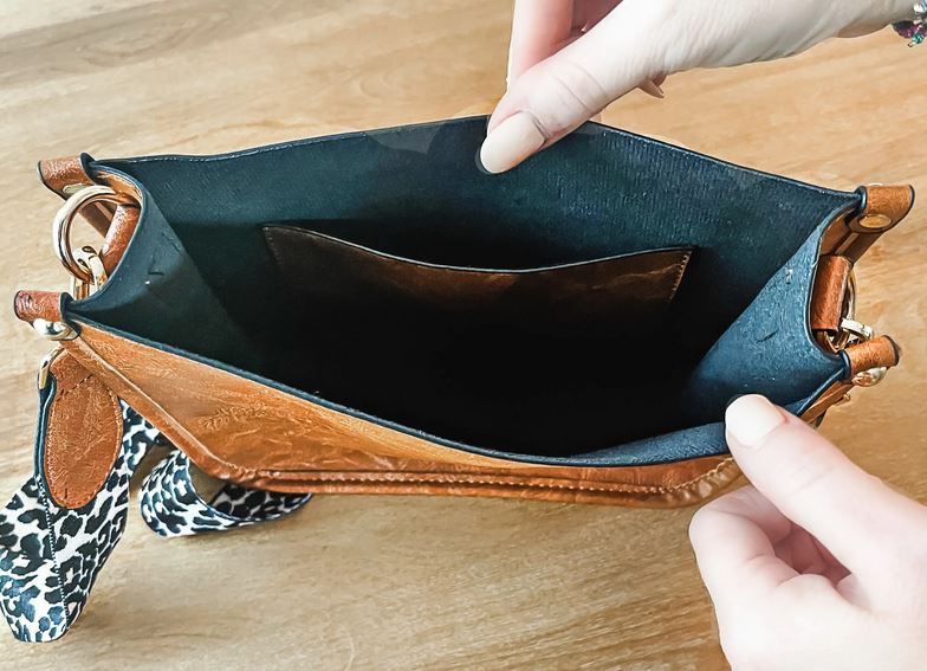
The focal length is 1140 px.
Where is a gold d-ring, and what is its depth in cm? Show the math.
Location: (69, 219)
Edges: (62, 264), (98, 185)
Size in pixels = sqrt((98 - 62)^2 + (264 - 185)^2) = 87 px
Real size: about 2.5 cm
Depth = focal length * real size / size in pixels = 1140 * 2.5 / 87 = 32.8 cm
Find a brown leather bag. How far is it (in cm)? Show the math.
Location: (428, 311)
Edges: (24, 318), (889, 340)
Size in pixels = sqrt((889 - 24)^2 + (340 - 318)^2) = 865 px
Real size: about 27.5 cm
Depth = focal length * real size / size in pixels = 1140 * 27.5 / 865 = 36.2 cm
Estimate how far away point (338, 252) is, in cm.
36.1
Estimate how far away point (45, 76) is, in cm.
48.5
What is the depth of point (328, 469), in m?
0.386
